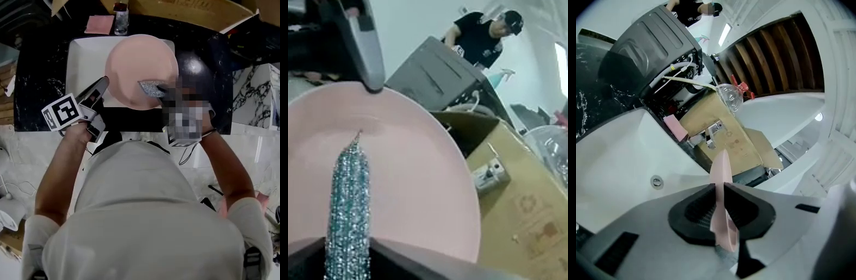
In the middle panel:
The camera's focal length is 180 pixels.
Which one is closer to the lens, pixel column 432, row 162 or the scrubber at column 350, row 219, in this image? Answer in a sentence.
Of pixel column 432, row 162 and the scrubber at column 350, row 219, the lower depth value goes to the scrubber at column 350, row 219.
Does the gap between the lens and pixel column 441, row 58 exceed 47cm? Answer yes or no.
yes
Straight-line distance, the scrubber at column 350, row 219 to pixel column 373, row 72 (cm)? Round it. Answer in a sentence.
The scrubber at column 350, row 219 and pixel column 373, row 72 sit about 15cm from each other.
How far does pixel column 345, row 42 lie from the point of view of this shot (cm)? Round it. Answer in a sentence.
The camera sees pixel column 345, row 42 at a depth of 16cm.
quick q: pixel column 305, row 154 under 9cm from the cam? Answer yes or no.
no
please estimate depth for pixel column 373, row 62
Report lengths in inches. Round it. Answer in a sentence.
From the viewpoint of this photo, pixel column 373, row 62 is 7in away.
